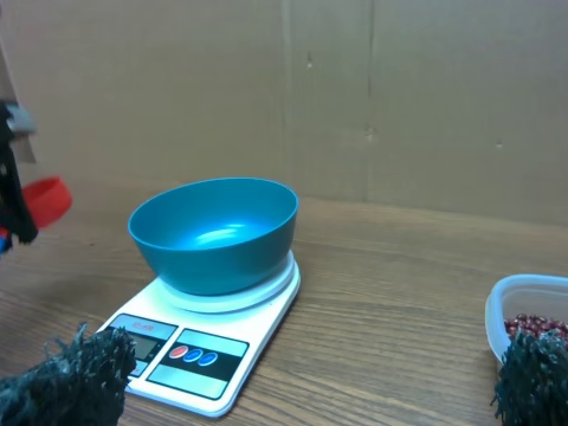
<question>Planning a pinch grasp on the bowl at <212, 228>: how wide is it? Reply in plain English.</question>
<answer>Measured across, the bowl at <212, 228> comes to 13.8 cm.</answer>
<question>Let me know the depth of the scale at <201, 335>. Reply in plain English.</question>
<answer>The distance from the camera to the scale at <201, 335> is 33.9 cm.</answer>
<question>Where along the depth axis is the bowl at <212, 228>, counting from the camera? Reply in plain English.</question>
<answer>In camera coordinates, the bowl at <212, 228> has a depth of 46.0 cm.</answer>
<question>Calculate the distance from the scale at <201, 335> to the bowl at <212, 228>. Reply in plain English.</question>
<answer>The vector from the scale at <201, 335> to the bowl at <212, 228> has a length of 15.2 cm.</answer>
